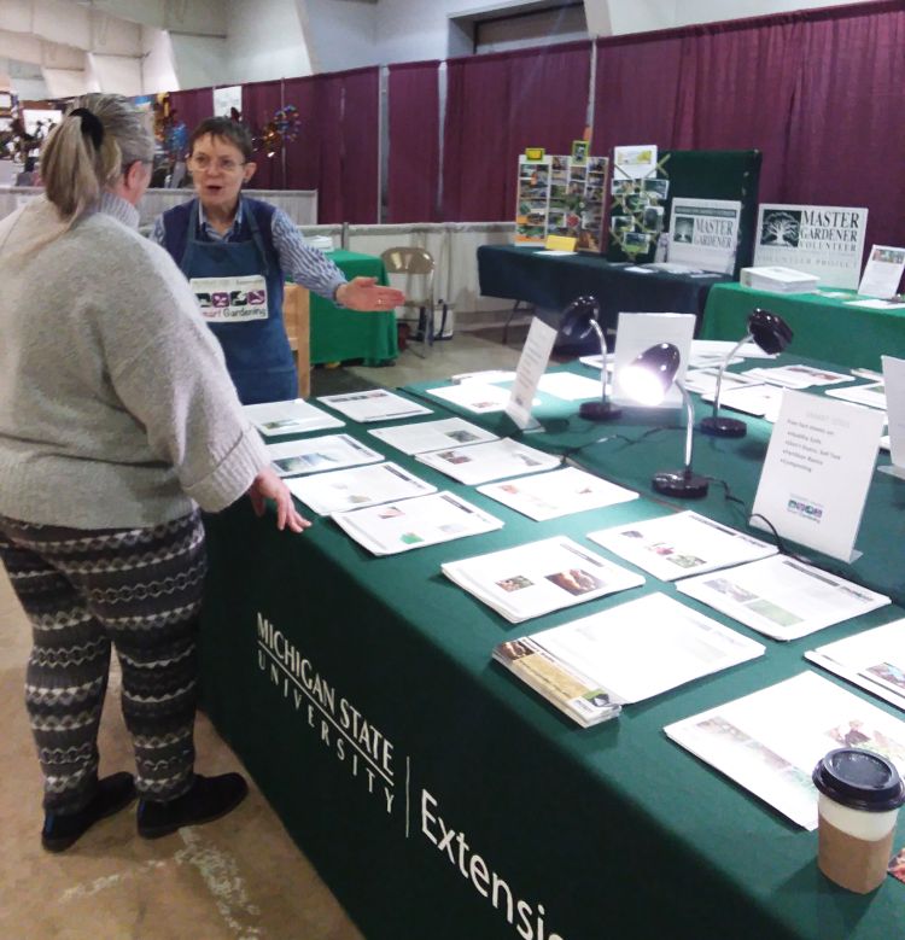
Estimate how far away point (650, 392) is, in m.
1.646
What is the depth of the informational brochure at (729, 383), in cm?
250.0
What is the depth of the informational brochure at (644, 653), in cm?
108.5
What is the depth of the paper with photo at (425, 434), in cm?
200.6
